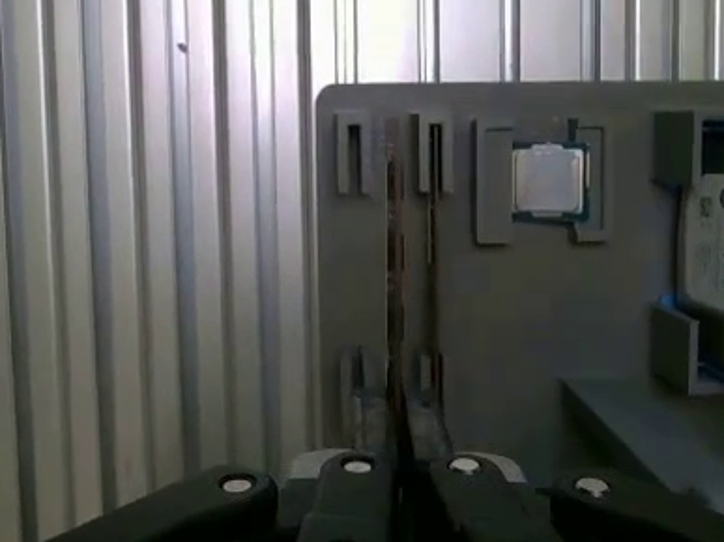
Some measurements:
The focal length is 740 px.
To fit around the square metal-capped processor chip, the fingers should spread 3.2 centimetres.
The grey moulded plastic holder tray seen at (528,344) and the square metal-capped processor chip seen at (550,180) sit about 8.0 centimetres from each other.
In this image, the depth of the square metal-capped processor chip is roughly 33.8 centimetres.
